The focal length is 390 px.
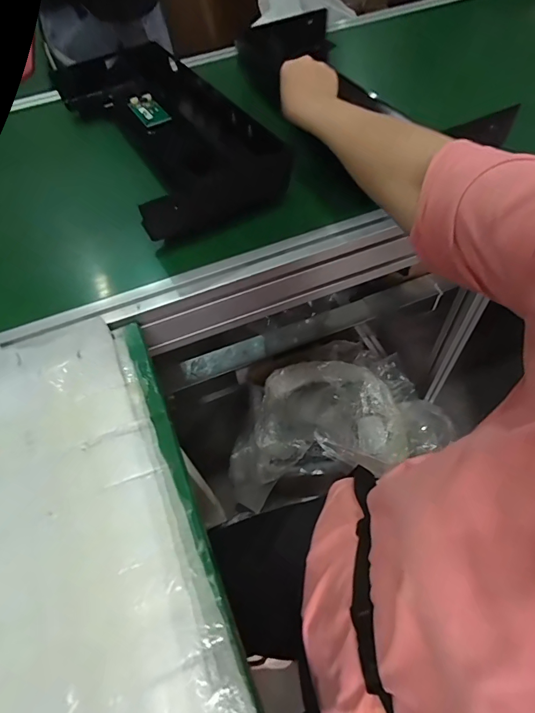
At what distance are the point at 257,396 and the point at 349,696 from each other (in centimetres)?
69.9

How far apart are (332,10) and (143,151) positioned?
941mm

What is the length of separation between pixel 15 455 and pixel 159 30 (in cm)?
128.4

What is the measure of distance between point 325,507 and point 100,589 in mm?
239

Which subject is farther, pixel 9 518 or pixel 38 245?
pixel 38 245

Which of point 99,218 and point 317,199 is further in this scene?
point 99,218

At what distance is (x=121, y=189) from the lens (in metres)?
1.02

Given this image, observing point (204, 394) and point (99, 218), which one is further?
point (204, 394)

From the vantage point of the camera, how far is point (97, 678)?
0.25 meters

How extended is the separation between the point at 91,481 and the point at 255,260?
0.30 metres

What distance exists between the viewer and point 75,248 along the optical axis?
1.08m

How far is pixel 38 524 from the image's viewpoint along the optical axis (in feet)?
1.02

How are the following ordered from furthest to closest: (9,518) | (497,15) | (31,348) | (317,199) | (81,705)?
(497,15)
(317,199)
(31,348)
(9,518)
(81,705)

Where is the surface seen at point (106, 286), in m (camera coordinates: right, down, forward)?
(-0.462, -0.201, 1.129)

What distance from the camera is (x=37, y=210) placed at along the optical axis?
1.00 m

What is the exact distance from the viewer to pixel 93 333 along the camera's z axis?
16.24 inches

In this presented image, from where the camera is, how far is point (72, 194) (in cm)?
100.1

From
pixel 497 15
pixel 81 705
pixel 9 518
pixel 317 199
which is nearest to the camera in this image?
pixel 81 705

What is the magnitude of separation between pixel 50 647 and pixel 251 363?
0.88m

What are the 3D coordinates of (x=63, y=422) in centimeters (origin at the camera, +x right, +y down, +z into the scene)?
(-18.8, 6.1, 36.2)

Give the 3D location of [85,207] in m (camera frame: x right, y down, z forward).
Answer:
(-0.474, -0.389, 1.030)

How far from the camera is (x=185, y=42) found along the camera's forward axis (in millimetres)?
1423

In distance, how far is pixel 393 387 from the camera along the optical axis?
932mm
